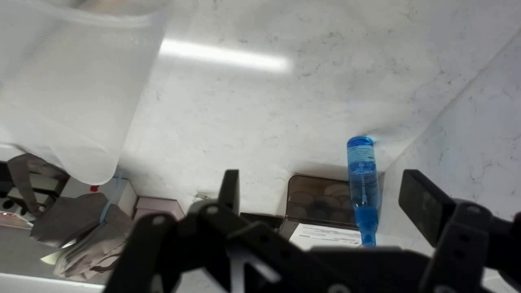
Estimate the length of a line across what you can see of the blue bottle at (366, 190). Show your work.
Physical span ≈ 3.1 cm
Endpoints: (350, 193), (378, 189)
Span in the image = sqrt((378 - 350)^2 + (193 - 189)^2) = 28 px
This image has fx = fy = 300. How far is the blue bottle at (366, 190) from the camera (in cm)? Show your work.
Distance from the camera = focal length * physical span / span in the image = 300 * 3.1 / 28 = 33.2 cm
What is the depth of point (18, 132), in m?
0.426
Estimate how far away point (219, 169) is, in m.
0.454
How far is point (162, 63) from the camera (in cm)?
28.8
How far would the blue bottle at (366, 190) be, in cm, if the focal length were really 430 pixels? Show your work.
Distance from the camera = focal length * physical span / span in the image = 430 * 3.1 / 28 = 47.6 cm
